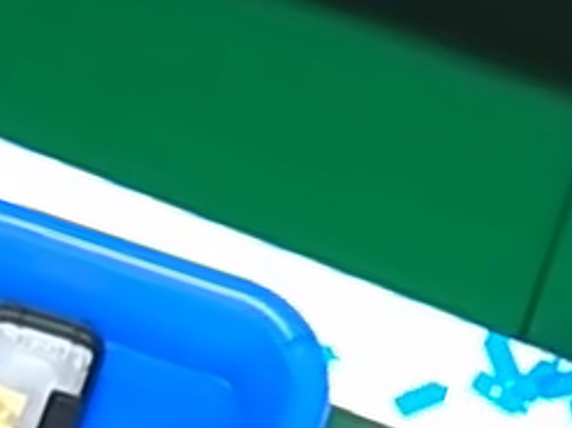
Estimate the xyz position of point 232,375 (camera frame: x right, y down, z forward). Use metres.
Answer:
(-0.014, 0.044, 0.402)

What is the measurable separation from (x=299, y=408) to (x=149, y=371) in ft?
0.144

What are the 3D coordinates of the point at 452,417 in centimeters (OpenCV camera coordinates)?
(4.5, 5.6, 41.8)

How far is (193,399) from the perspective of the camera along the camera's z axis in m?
0.398

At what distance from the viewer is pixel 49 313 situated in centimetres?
40.8

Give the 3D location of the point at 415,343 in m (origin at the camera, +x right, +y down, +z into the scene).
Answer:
(0.036, 0.037, 0.431)

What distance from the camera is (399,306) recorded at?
442mm

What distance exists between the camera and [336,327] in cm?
43.3

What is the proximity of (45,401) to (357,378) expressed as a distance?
8.9 centimetres

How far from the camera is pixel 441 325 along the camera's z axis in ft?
1.430

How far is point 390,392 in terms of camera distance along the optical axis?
1.376 ft

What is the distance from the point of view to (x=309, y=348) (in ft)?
1.287

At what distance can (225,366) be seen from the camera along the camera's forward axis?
0.404 metres

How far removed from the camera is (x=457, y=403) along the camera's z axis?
16.58 inches
